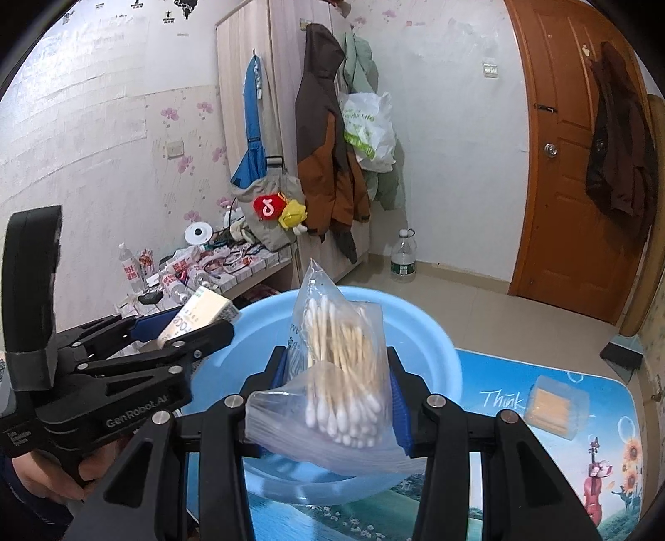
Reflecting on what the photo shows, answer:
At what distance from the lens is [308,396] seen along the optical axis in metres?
0.081

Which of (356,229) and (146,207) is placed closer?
(146,207)

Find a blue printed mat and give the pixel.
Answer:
(565, 457)

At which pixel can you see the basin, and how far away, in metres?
[416,329], 0.258 metres

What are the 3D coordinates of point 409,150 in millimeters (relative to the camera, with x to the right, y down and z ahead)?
(442, -782, 1283)

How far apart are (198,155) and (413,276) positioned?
1.414m

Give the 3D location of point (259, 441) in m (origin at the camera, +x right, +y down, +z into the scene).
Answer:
(-0.022, 0.046, 0.063)

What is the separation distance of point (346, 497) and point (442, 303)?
4.456ft

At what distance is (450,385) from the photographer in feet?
0.580

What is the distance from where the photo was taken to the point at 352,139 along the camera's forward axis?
0.916 metres

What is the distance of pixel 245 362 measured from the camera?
282 millimetres

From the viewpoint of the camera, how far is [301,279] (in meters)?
1.228

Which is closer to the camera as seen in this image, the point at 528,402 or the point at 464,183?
the point at 528,402

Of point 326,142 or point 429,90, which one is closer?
point 326,142

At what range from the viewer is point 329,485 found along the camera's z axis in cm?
11.9

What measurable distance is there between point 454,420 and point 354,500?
0.331ft

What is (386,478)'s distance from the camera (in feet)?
0.389

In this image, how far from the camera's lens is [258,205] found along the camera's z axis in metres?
0.917

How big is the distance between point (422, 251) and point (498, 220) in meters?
0.543
